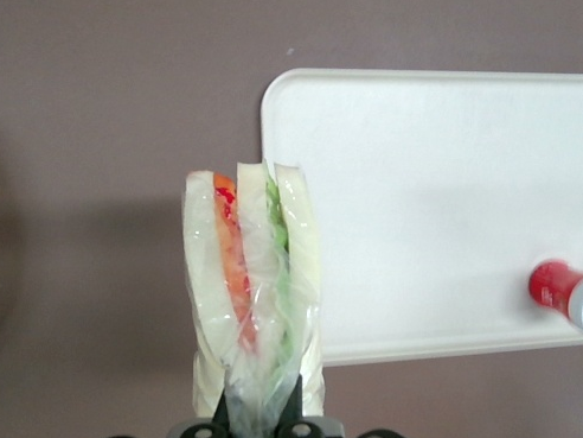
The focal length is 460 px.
(1) Estimate how far from the lens point x=275, y=81 is.
A) 7.4 in
B) 33.7 in
C) 71.9 in
D) 15.8 in
Solution: D) 15.8 in
(2) In this picture, how far from the camera is the white lid near x=582, y=297?
A) 25.1 in
B) 14.9 in
Solution: B) 14.9 in
(3) How far off is the sandwich near x=255, y=292 from whoever took this picture?
A) 9.9 in
B) 5.4 in
C) 3.0 in
D) 1.6 in
Solution: B) 5.4 in
(4) What's the range from the camera to the cream tray near x=457, y=208?
A) 17.0 in
B) 12.0 in
Solution: A) 17.0 in
(5) In this picture, how far from the camera is point x=76, y=226?
A) 57.2 in
B) 107.6 in
C) 30.4 in
D) 16.2 in
Solution: D) 16.2 in
(6) Can you tell how far point x=320, y=31 is from the camera?
A) 15.8 in
B) 9.3 in
Solution: A) 15.8 in
